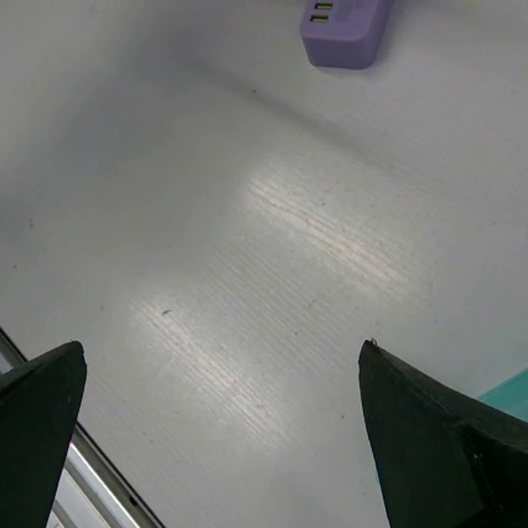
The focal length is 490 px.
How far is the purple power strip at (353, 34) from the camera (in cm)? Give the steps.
True size ≈ 5.4 cm
Opposite edges: (301, 34), (382, 34)
Size in pixels = 382 − 301 = 81 px
Depth = focal length × true size ÷ size in pixels = 490 × 5.4 ÷ 81 = 32.7 cm
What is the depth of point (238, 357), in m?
0.33
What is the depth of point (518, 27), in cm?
30.6
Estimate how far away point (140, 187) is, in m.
0.39
